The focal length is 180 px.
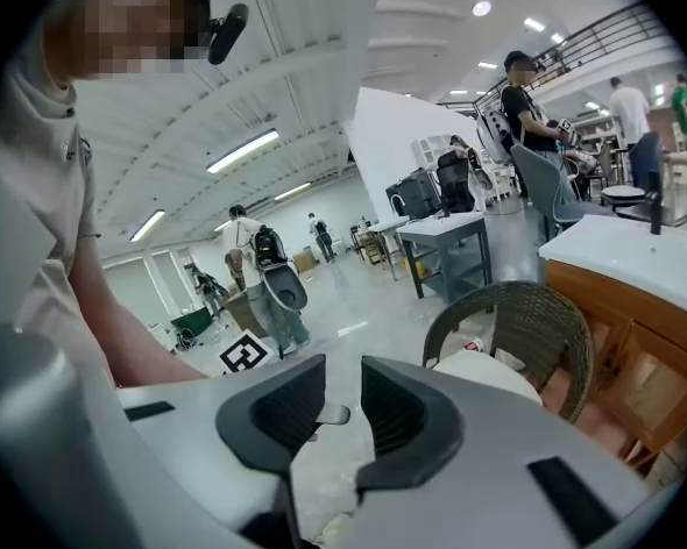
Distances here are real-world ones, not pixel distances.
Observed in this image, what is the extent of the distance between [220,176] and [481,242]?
14.060ft

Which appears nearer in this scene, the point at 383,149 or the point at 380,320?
the point at 380,320

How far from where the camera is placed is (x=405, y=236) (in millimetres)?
1456

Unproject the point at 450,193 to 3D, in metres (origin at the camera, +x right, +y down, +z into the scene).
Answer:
(1.400, -1.069, 1.982)

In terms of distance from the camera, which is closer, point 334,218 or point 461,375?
point 461,375

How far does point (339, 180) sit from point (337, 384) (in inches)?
199.97

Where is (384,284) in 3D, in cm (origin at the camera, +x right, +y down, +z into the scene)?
(58.8, 14.2, 246.4)

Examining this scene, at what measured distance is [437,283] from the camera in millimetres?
1542

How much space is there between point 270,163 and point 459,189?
12.037 ft

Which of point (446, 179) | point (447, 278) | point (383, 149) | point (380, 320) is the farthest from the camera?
point (383, 149)

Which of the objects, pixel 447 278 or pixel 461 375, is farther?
pixel 447 278

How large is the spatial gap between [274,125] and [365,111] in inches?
72.53

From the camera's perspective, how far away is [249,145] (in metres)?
1.972

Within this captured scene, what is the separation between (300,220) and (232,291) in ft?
10.699

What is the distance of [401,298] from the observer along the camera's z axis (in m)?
1.940

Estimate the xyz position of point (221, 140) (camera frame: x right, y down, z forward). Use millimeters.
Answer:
(-1792, -1961, 1900)

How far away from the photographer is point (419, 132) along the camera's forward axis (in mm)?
3120

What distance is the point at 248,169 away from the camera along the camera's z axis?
3151 millimetres

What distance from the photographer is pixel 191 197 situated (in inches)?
116.16

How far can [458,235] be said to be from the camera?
95.1 cm

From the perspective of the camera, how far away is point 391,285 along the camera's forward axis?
2334 millimetres

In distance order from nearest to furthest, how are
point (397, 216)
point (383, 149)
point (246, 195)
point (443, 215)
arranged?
point (443, 215), point (397, 216), point (383, 149), point (246, 195)

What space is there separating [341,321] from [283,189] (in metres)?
4.384
